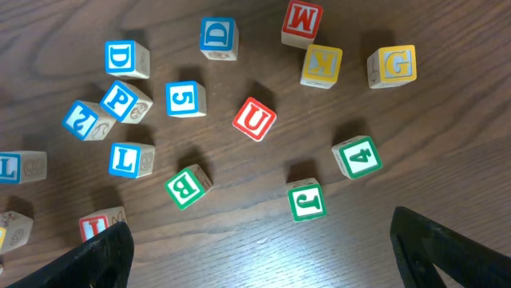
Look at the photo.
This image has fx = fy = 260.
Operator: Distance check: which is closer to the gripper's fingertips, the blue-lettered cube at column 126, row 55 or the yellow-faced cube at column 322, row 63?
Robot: The yellow-faced cube
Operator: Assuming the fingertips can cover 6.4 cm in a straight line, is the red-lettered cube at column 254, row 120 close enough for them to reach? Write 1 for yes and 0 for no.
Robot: 0
